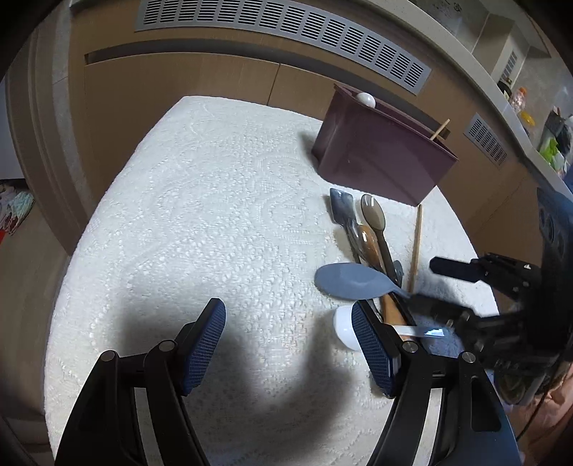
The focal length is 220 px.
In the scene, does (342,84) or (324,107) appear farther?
(324,107)

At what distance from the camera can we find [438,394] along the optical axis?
0.418 ft

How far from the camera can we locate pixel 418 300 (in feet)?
0.481

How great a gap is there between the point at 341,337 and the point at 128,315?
0.138 metres

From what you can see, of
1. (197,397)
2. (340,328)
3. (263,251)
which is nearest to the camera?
(197,397)

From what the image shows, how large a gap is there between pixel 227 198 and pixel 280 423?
178 mm

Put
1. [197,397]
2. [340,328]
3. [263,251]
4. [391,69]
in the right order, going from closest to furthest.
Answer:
[197,397] → [340,328] → [263,251] → [391,69]

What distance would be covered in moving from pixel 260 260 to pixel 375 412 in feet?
0.470

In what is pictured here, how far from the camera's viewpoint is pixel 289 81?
0.331 m

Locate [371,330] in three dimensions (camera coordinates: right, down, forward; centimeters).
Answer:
(3.9, 4.1, 9.1)

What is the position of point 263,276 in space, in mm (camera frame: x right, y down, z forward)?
(-17, 24, 154)

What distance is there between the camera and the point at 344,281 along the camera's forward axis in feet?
0.505

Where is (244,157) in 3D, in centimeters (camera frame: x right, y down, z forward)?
(-4.9, -9.6, 23.3)

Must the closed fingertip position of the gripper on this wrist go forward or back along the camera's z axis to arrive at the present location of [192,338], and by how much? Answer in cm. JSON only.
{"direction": "back", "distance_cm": 5.4}

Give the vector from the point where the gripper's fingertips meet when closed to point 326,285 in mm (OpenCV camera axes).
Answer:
(29, -4, 23)

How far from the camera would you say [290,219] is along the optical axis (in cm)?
19.6

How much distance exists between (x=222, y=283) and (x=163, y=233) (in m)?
0.061

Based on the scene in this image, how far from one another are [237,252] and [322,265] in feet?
0.223

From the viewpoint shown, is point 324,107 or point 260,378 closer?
point 260,378

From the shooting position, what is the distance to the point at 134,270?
12.4 centimetres

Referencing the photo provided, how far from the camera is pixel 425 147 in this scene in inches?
8.16

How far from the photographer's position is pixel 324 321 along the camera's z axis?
0.485 ft

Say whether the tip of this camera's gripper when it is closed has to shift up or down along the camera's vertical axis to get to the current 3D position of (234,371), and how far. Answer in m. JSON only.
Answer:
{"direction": "down", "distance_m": 0.041}

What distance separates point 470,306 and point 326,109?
42.6 cm

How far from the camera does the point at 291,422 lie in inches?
3.89

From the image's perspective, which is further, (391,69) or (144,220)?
(391,69)

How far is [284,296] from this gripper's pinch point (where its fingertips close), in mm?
20
